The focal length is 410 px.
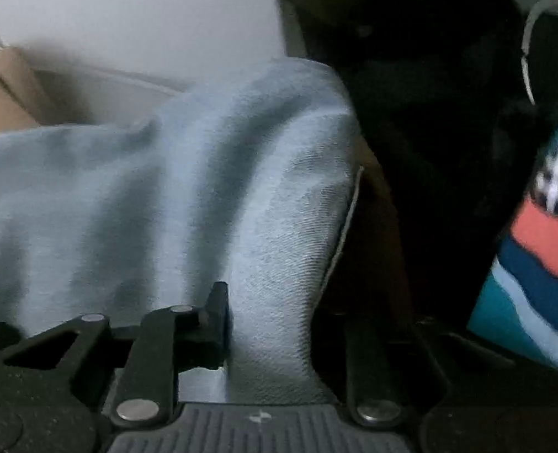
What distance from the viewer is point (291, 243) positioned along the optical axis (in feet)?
0.338

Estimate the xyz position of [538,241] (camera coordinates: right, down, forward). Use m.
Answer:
(0.078, 0.006, 0.106)

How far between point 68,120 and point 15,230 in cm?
21.7

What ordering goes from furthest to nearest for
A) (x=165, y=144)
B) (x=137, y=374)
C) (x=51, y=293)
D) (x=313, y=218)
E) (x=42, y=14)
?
(x=42, y=14) > (x=165, y=144) > (x=51, y=293) > (x=313, y=218) > (x=137, y=374)

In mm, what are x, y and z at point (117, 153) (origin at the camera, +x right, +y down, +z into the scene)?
(-77, -34, 184)

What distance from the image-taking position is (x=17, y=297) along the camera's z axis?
15.1 cm

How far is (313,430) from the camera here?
0.187 feet

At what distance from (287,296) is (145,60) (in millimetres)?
280

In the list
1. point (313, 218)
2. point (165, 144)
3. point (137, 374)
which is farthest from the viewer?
point (165, 144)

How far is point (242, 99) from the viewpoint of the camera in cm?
15.5

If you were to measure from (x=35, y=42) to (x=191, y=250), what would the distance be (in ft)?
0.865

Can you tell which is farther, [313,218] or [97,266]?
[97,266]

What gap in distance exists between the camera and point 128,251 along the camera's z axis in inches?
6.43

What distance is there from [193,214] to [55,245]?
6.5 cm

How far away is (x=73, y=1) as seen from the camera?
0.253 meters

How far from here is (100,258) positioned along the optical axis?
15.9 centimetres

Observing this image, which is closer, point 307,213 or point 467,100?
point 307,213

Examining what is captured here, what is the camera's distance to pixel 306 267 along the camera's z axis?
0.099 m

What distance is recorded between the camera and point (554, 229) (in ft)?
0.318

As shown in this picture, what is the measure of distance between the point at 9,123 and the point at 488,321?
0.377 m

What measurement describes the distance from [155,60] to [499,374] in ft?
1.061

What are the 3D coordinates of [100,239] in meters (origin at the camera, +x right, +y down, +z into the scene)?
(-0.076, 0.007, 0.163)

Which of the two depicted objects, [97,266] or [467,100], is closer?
[97,266]
